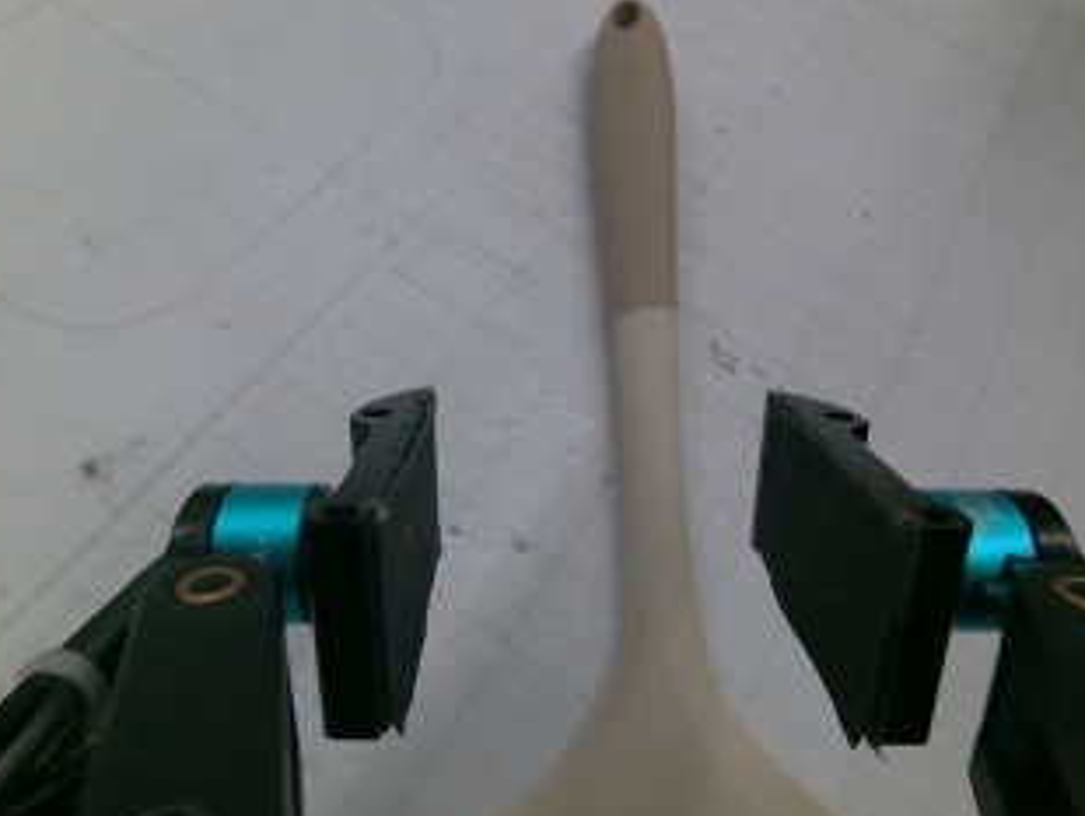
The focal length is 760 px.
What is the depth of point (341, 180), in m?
0.197
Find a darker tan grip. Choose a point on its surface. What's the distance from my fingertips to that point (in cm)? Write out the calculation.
Where the fingertips would meet: pixel (594, 455), depth ~ 11.2 cm
Darker tan grip: pixel (631, 120), depth ~ 21.3 cm
Ahead = object depth - fingertip depth = 21.3 - 11.2 = 10.1 cm
Right of the fingertips ~ 2.0 cm
Down from the fingertips ~ -8.8 cm
Distance = sqrt(ahead**2 + right**2 + down**2) = sqrt(10.1**2 + 2.0**2 + (-8.8)**2) = 13.5 cm
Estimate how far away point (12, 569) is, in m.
0.141
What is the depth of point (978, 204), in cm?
23.6
